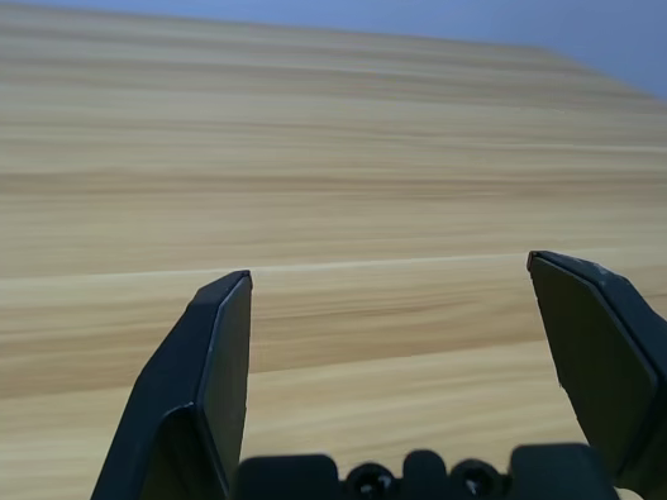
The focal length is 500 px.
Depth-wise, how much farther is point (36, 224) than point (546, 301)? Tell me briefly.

By about 14.9 cm.

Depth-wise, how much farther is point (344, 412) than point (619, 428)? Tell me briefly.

By about 11.3 cm.

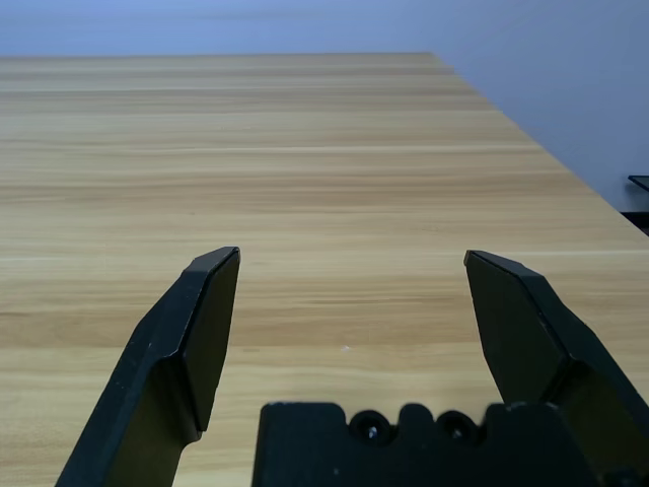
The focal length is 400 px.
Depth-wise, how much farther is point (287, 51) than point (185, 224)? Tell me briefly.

By about 35.9 cm.

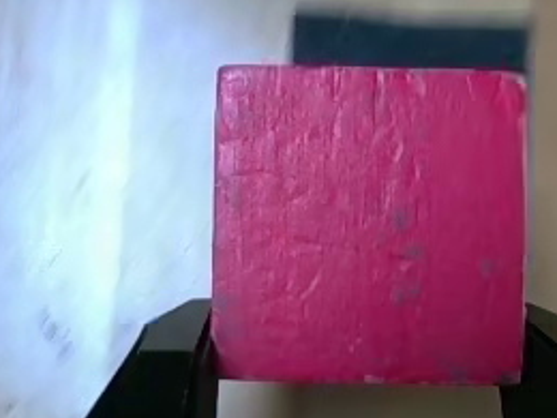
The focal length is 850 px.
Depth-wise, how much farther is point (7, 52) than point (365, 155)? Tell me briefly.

By about 6.9 cm.

